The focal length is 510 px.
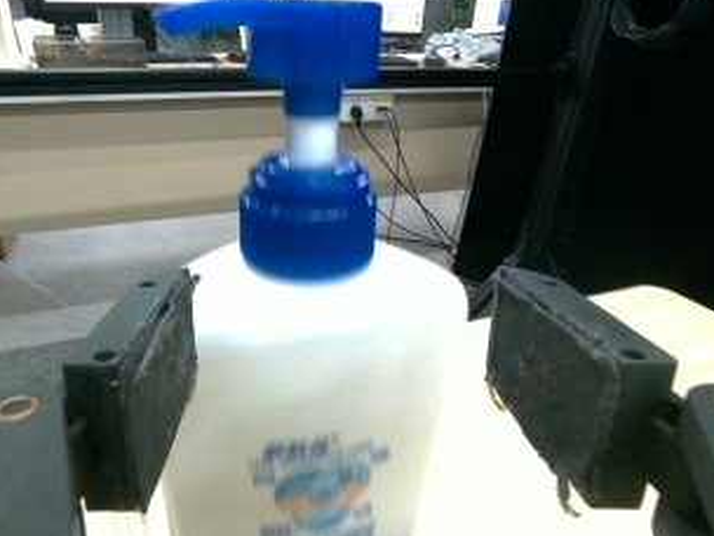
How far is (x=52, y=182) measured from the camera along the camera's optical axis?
1283mm

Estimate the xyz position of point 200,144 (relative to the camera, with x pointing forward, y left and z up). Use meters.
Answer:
(1.411, 0.446, 0.351)

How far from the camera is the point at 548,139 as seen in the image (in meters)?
1.350

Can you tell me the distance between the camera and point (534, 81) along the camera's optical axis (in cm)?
122.5

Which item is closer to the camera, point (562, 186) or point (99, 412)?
point (99, 412)

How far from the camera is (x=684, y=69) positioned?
114.9 cm

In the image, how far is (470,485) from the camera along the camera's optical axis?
0.341m

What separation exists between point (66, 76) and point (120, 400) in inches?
35.76

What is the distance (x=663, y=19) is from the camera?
3.616ft

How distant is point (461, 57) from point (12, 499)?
189.4 centimetres

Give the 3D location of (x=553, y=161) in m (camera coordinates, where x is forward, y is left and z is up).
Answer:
(1.357, -0.494, 0.273)

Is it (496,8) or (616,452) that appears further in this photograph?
(496,8)

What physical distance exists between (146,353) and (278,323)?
0.133 ft

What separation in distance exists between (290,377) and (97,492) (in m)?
0.051

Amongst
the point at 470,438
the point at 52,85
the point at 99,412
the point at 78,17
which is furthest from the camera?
the point at 78,17

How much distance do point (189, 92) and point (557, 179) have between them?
0.939m

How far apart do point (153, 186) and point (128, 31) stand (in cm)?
56.0

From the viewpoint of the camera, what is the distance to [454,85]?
1128mm

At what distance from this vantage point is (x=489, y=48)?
1.811 meters

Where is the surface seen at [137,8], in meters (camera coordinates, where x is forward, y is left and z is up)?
(1.525, 0.689, 0.816)

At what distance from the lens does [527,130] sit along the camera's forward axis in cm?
134.6

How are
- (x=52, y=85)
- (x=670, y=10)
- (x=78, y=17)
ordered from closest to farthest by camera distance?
(x=52, y=85) < (x=670, y=10) < (x=78, y=17)

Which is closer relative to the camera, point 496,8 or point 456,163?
point 456,163
